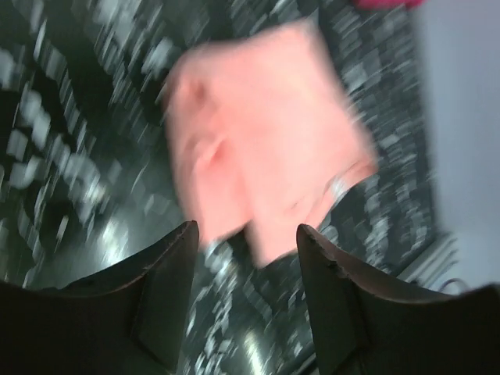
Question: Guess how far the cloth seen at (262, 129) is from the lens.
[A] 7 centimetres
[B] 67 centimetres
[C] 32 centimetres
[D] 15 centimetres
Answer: C

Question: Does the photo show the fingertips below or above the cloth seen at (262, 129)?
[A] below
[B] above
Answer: A

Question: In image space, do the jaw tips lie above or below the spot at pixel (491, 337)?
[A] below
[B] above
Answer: B

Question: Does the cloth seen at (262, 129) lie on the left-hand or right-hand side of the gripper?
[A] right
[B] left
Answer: A

